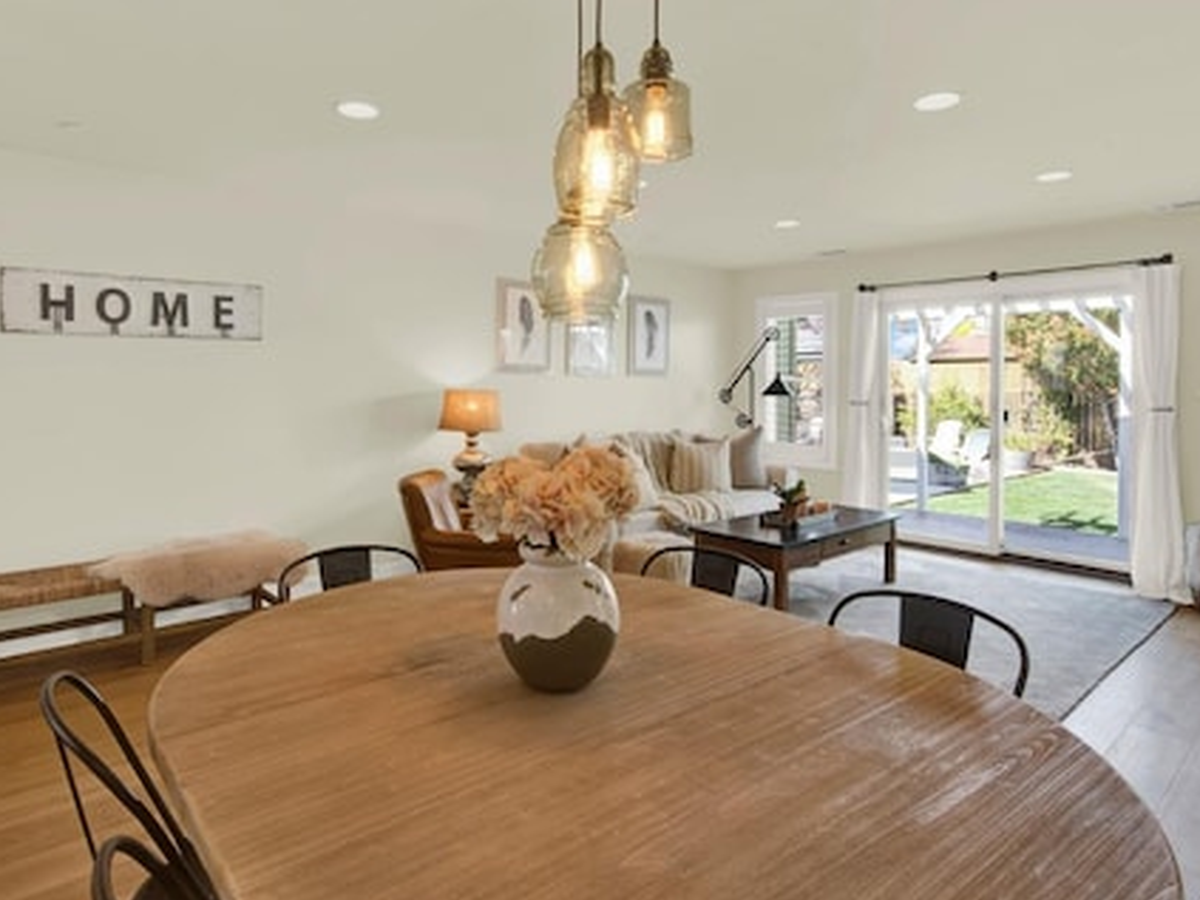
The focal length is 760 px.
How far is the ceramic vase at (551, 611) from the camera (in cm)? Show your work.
Endpoints: (556, 552), (556, 694)
Physical size ≈ 26.4 cm
Size in pixels = 694 - 552 = 142 px
Depth = focal length × physical size / size in pixels = 760 × 26.4 / 142 = 141.3 cm
